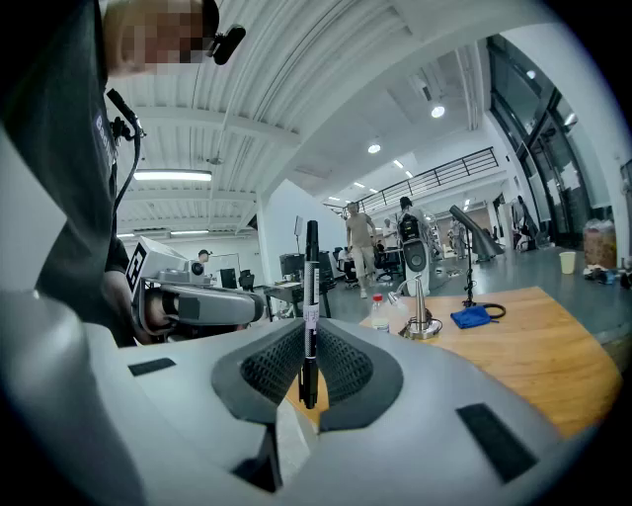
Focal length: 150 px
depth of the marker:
0.1 m.
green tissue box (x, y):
Can't see any green tissue box.
